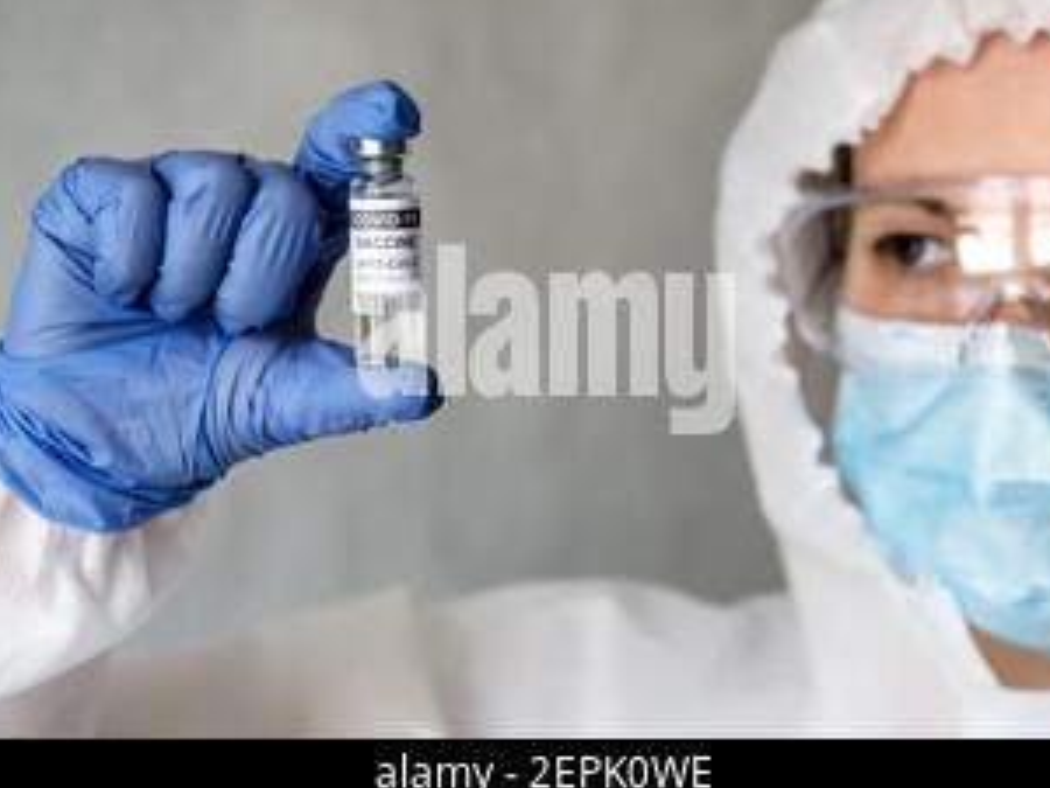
Tell me how wide the vaccine vial at (386, 260) is. Measure in inches. Reply in plain English.
It's about 0.6 inches across.
How far from the vaccine vial at (386, 260) is the blue nitrile glove at (180, 327)? Measure in inches. Reply in plain English.
It comes to 3.0 inches.
Determine the length of the vaccine vial at (386, 260). Measure in inches. Reply in plain English.
I'd put the vaccine vial at (386, 260) at 2.0 inches.
